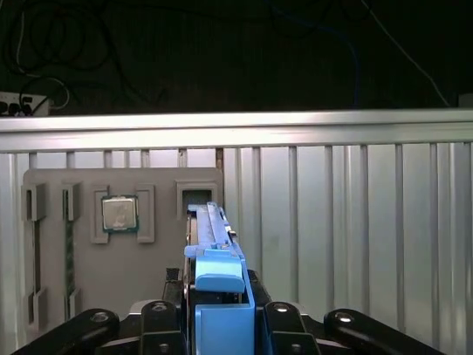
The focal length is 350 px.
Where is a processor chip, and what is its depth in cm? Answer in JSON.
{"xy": [119, 215], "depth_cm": 34.8}
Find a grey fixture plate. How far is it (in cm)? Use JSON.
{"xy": [90, 286], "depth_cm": 35.9}
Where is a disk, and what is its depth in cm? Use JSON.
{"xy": [210, 237], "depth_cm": 16.9}
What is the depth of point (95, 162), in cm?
36.6
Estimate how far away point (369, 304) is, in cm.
37.9
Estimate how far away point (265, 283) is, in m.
0.375
